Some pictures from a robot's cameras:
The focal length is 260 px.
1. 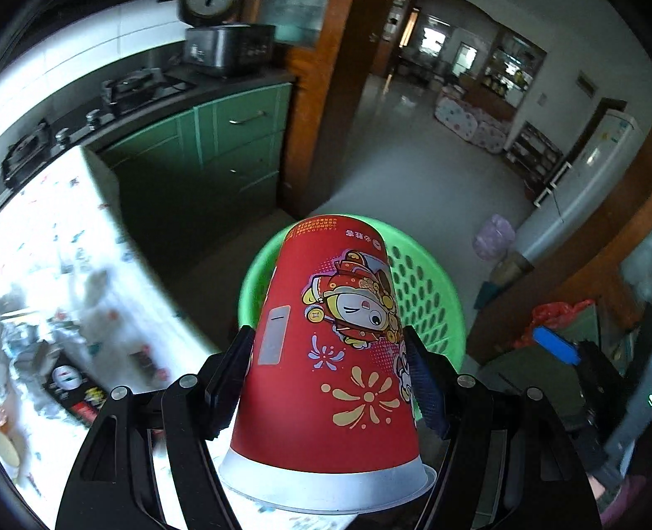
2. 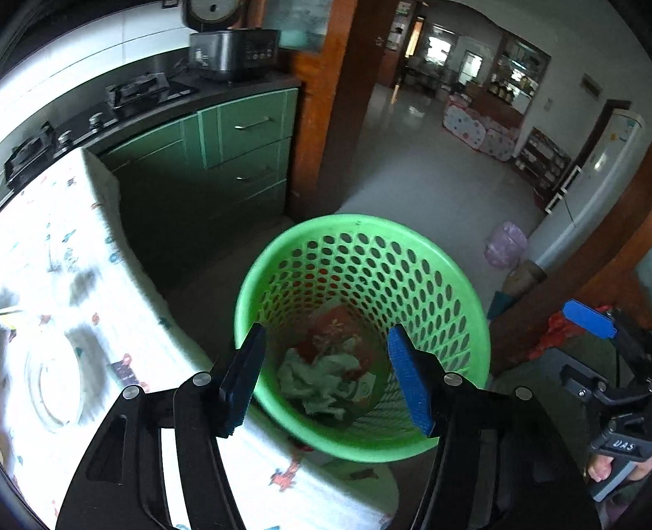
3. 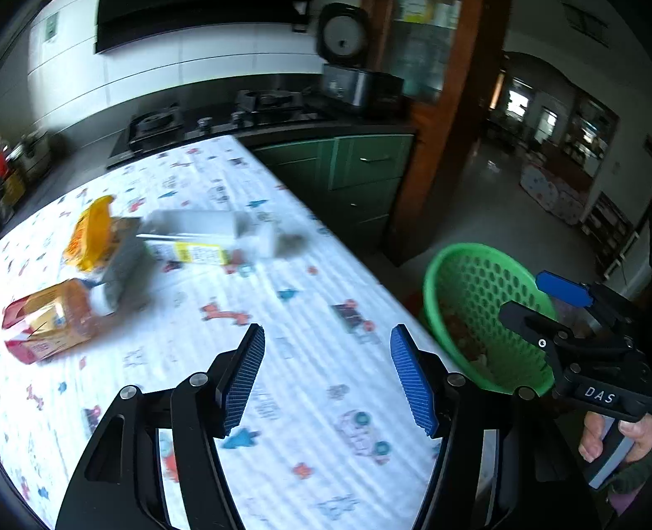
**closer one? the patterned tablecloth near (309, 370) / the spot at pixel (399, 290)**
The patterned tablecloth near (309, 370).

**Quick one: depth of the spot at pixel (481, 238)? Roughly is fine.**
68 inches.

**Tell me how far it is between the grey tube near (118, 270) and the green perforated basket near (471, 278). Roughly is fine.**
21 inches.

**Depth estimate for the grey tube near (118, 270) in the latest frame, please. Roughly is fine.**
8 inches.

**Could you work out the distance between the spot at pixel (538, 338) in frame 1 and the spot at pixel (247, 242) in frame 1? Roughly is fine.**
47 inches.

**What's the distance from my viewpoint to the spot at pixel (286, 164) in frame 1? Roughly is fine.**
44 inches.

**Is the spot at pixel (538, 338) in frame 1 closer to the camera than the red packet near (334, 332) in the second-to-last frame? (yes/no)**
Yes.

